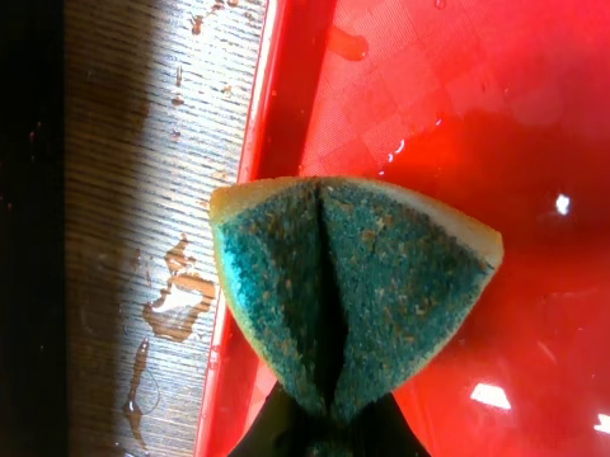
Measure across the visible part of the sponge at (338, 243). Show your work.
Physical span ≈ 4.2 cm
Endpoints: (288, 178), (428, 359)
Apparent span = √((428 − 288)² + (359 − 178)²) = 229 px
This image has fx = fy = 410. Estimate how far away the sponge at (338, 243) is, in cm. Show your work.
Distance from the camera = focal length × physical span ÷ apparent span = 410 × 4.2 ÷ 229 = 7.5 cm
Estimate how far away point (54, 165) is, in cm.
11.6
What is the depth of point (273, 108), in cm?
10.3
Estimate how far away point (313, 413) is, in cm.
6.5
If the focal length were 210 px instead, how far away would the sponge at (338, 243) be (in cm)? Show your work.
Distance from the camera = focal length × physical span ÷ apparent span = 210 × 4.2 ÷ 229 = 3.9 cm
